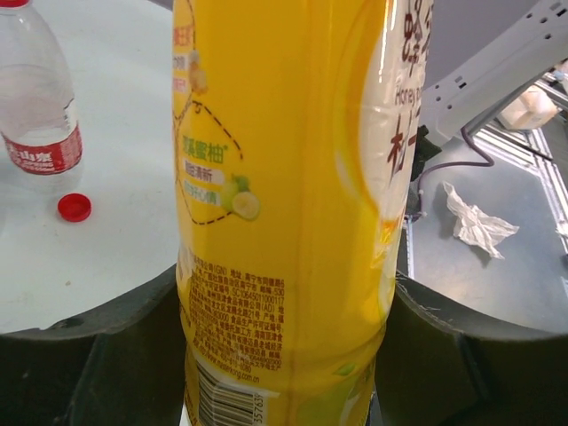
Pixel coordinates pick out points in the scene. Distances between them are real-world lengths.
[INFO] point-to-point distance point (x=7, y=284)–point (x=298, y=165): 38 centimetres
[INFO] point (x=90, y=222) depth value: 38 centimetres
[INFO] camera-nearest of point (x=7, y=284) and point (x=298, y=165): point (x=298, y=165)
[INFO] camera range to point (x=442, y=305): 9 centimetres
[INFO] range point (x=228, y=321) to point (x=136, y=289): 3 centimetres
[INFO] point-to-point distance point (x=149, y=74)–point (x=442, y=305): 56 centimetres
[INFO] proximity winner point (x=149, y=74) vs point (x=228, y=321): point (x=228, y=321)
